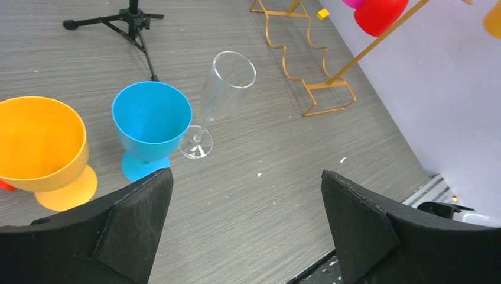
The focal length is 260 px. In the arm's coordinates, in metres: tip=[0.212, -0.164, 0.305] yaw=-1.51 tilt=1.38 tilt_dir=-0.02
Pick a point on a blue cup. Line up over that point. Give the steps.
Blue cup: pixel (152, 112)
Going straight down, the gripper lands at: (171, 238)
Offset right in the image ≈ -0.062 m
Offset up in the image ≈ 0.143 m
Image right, in the arm's axes = (cos(yaw), sin(yaw)) = (cos(-1.51), sin(-1.51)) = (0.061, -0.998)
Image up, in the arm's axes = (-sin(yaw), cos(yaw)) = (0.998, 0.061)
Move = offset right · image right + offset up · image up = -0.062 · (0.061, -0.998) + 0.143 · (0.998, 0.061) = (0.139, 0.071) m
Goal = tip + move = (0.212, -0.164) + (0.139, 0.071) = (0.351, -0.093) m
Distance to move = √(0.139² + 0.071²) = 0.156 m
Already lined up (within 0.02 m)? 0.156 ≥ 0.02, so no
